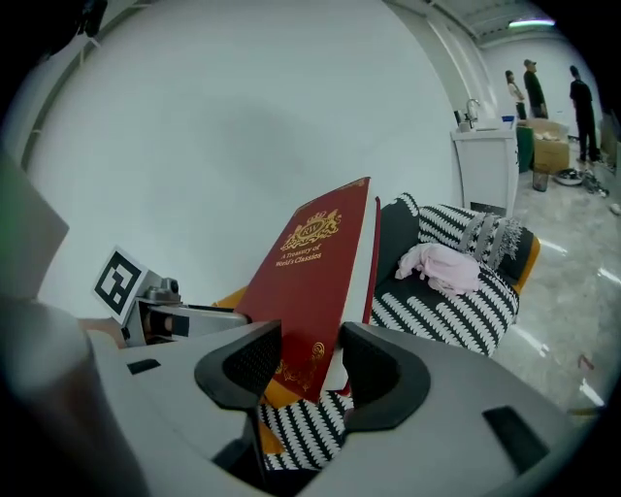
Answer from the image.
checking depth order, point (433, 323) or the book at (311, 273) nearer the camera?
book at (311, 273)
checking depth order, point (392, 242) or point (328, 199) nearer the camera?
point (328, 199)
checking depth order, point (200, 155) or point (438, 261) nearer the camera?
point (200, 155)
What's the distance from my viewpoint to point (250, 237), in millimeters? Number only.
556
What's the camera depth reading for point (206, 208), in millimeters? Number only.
466
